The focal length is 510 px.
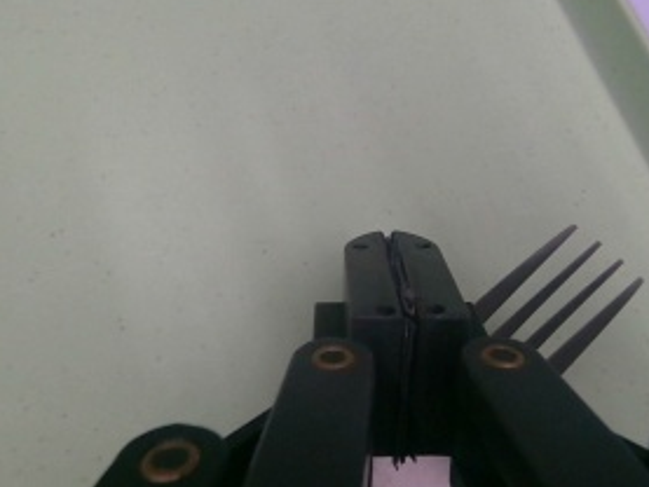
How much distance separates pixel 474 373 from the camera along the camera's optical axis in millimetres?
65

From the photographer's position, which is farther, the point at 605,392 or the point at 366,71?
the point at 366,71

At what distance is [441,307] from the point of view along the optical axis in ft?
0.250

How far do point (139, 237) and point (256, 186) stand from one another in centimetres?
3.0

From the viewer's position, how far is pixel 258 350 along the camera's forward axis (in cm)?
11.4

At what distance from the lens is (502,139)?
0.437 ft

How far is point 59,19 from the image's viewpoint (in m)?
0.136

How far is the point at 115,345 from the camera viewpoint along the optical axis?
0.113 metres

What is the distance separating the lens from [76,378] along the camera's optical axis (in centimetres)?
11.0

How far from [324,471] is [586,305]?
0.314ft

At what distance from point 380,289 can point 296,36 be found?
3.44 inches

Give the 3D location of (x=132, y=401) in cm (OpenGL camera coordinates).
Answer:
(-4.1, -3.4, -11.0)

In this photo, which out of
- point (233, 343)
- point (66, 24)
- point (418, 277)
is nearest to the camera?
point (418, 277)

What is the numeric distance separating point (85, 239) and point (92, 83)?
0.042 meters

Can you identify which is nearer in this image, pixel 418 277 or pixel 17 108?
pixel 418 277

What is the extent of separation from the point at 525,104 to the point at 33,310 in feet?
0.433

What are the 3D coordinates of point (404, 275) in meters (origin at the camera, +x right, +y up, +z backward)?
(0.014, -0.005, -0.086)

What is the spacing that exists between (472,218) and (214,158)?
66mm

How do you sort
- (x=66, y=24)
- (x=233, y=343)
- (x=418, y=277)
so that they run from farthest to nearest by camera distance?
1. (x=66, y=24)
2. (x=233, y=343)
3. (x=418, y=277)

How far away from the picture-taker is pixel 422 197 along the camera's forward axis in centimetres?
12.7

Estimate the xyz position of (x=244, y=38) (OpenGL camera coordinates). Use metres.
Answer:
(-0.021, 0.055, -0.138)

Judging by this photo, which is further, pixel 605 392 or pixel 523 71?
pixel 523 71

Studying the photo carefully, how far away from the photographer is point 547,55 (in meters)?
0.142
